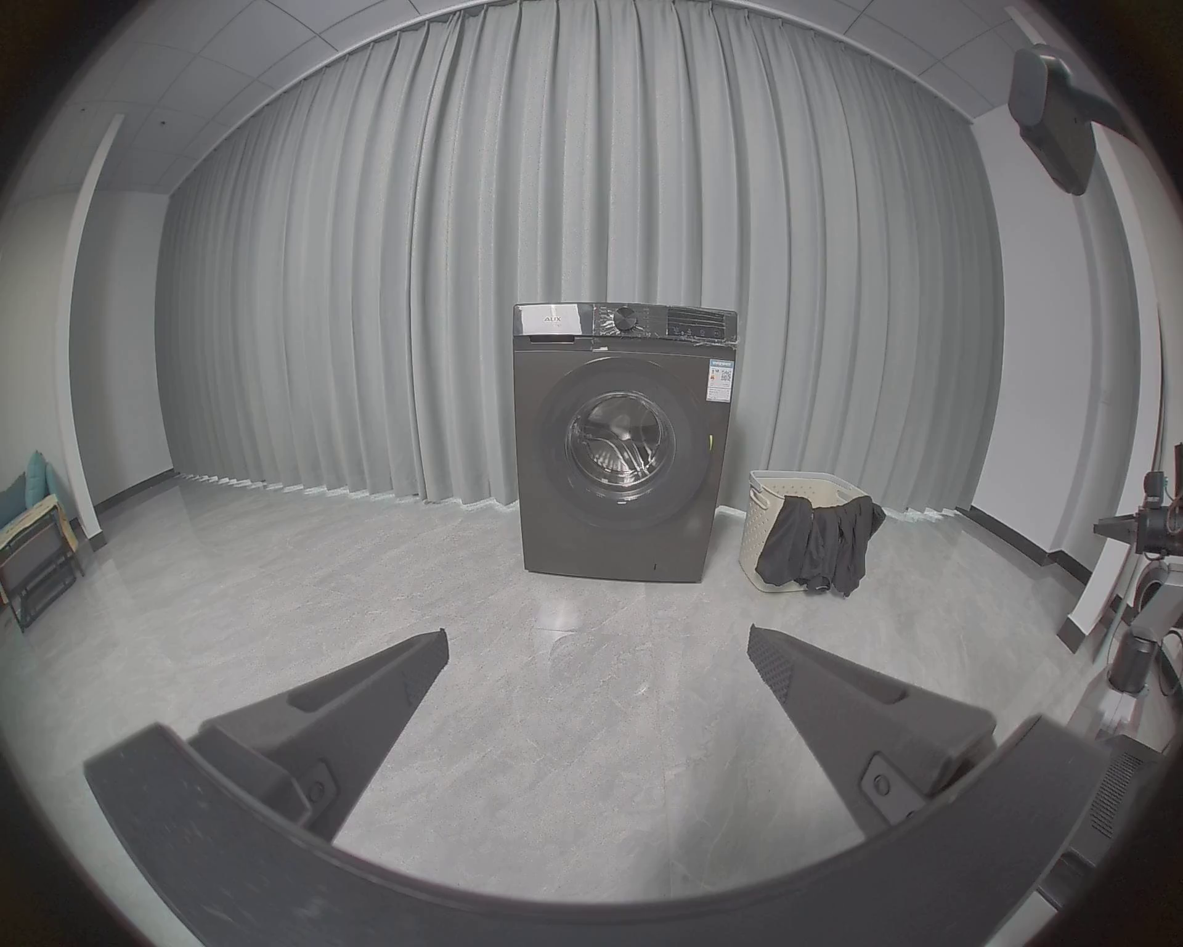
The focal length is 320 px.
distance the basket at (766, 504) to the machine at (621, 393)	57 centimetres
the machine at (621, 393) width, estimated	59 centimetres
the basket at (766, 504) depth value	93 centimetres
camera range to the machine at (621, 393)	84 centimetres
